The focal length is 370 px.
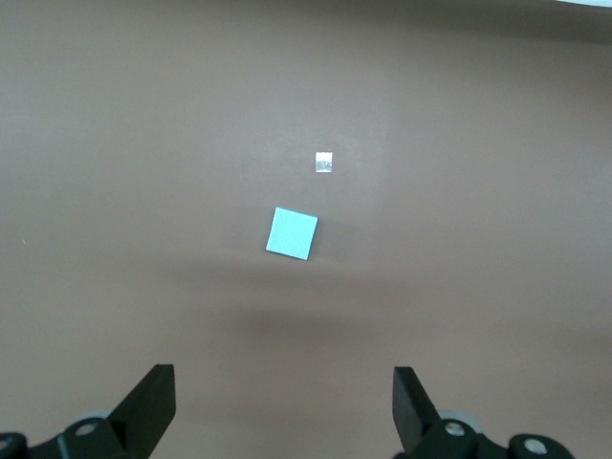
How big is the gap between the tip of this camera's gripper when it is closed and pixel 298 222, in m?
0.35

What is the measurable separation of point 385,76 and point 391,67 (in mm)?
15

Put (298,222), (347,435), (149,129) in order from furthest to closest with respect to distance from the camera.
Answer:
1. (347,435)
2. (149,129)
3. (298,222)

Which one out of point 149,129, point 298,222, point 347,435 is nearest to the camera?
point 298,222

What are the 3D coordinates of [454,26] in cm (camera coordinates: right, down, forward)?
(21.2, -30.2, 53.5)

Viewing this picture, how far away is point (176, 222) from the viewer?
22.08 inches

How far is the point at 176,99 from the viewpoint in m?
0.54

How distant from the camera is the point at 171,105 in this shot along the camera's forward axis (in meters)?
0.54

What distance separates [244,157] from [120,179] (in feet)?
0.62

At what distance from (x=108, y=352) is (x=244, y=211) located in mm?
311

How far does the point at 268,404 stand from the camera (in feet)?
1.94

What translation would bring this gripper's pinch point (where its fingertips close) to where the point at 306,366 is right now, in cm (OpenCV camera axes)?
(0.6, 14.9, 42.2)

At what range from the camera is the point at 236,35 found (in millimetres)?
533

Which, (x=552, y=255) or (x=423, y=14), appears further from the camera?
(x=552, y=255)

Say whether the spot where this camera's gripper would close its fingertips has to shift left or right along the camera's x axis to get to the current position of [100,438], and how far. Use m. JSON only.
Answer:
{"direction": "left", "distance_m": 0.046}

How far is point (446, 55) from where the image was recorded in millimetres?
539

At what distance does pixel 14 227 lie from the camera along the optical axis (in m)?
0.56

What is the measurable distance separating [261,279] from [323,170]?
191mm

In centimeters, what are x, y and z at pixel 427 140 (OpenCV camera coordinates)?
(17.8, -14.0, 55.2)

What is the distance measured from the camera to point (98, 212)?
55.8 cm

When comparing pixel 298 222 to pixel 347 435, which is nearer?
pixel 298 222

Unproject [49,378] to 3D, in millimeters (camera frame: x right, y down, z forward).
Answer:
(-412, 229, 583)

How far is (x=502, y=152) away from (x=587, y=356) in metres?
0.36

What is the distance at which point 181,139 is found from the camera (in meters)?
0.55

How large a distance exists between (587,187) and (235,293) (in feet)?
1.85

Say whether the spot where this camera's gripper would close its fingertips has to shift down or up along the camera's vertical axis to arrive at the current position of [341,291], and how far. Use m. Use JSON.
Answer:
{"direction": "down", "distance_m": 0.027}
